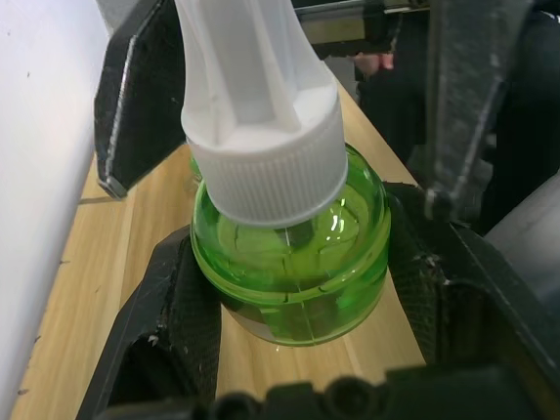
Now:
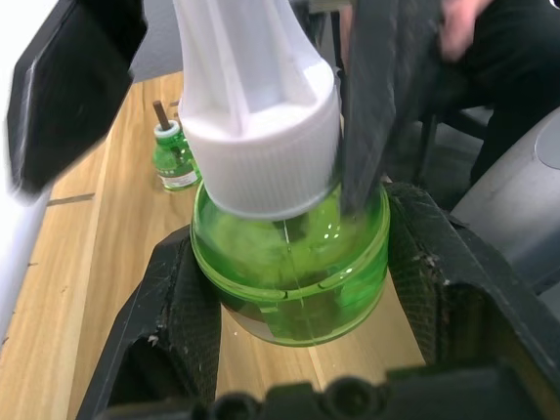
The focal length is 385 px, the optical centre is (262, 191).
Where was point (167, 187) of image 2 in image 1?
hidden
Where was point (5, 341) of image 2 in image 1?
[37, 340]
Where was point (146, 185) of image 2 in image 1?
[180, 189]
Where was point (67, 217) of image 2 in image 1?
[100, 216]
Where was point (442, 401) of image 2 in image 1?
on the gripper
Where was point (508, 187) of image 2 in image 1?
[547, 218]
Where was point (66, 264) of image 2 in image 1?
[100, 264]
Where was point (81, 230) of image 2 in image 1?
[114, 230]
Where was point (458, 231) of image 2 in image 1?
on the gripper
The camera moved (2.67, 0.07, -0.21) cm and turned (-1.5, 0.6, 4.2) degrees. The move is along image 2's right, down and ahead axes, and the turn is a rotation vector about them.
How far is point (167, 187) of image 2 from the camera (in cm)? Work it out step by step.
In image 1: hidden, so can't triangulate
Estimated depth ≈ 33.3 cm
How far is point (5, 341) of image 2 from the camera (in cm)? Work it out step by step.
In image 1: (37, 340)
Lens distortion: small
Corrected for the turn = (37, 340) rotated by (1.5, -0.6, -4.2) degrees = (45, 345)
Disparity in x = 45 - 5 = 40 px
Pixels from centre = 45 - 262 = -217 px
Depth = (focal length * move right - pixels from centre * move ahead) / disparity = (385 * 2.67 - (-217) * (-0.21)) / 40 = (1027.95 - 45.57) / 40 = 982.38 / 40 = 24.6 cm
